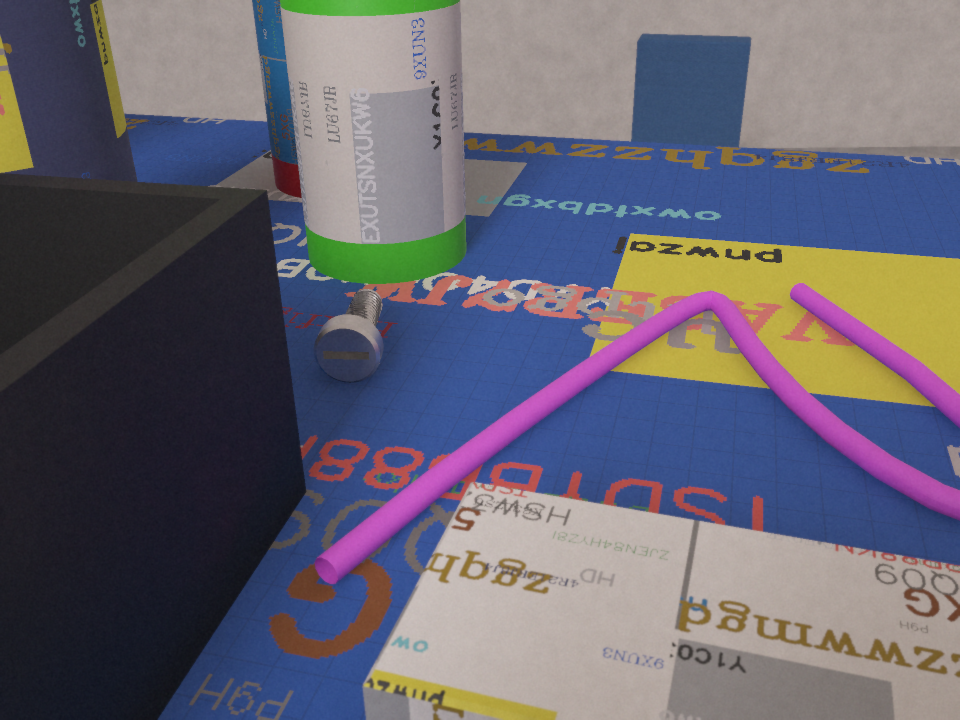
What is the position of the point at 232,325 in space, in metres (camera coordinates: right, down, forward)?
(-0.047, -0.007, 0.181)

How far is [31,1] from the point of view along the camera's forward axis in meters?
0.236

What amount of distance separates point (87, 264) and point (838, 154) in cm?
37.1

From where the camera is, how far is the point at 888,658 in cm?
13.0

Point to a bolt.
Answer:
[352,340]

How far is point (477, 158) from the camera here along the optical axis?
460 mm

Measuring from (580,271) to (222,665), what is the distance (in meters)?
0.202

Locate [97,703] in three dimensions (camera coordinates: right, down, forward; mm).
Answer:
(-60, 54, 149)

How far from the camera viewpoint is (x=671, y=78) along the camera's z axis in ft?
6.505

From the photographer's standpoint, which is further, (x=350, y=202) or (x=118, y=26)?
(x=118, y=26)

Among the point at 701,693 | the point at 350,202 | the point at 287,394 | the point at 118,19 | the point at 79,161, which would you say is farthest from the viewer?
the point at 118,19

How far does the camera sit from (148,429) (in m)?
0.156

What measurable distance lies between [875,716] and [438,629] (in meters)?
0.059

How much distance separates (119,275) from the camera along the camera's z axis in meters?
0.153

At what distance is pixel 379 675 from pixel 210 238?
84mm

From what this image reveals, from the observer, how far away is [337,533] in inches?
8.35

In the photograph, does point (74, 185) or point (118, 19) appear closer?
point (74, 185)

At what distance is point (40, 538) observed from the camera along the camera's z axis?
13.1 centimetres
